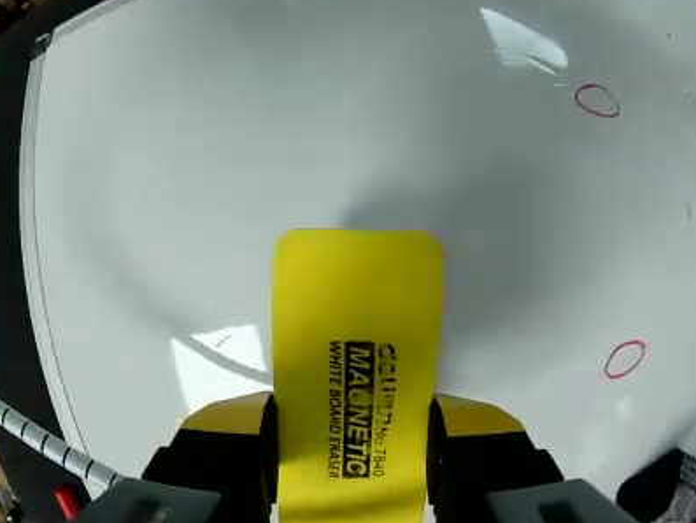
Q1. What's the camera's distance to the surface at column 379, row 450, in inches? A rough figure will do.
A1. Depth: 4 in.

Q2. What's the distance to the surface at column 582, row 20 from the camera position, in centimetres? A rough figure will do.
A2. Its depth is about 18 cm.

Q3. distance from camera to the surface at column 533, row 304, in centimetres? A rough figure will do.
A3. The surface at column 533, row 304 sits about 18 cm away.

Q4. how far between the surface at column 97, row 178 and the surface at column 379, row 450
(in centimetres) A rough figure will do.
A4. About 20 cm, straight-line.

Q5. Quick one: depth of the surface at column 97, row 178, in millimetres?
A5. Around 175 mm.

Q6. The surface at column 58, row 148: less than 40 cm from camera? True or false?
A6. true

